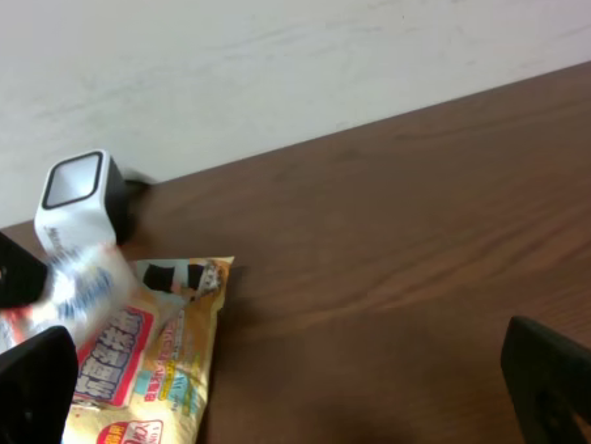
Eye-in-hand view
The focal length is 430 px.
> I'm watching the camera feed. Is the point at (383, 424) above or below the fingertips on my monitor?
below
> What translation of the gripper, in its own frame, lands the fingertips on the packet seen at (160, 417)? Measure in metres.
0.071m left, 0.146m down, 0.103m forward
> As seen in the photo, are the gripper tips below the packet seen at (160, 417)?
no
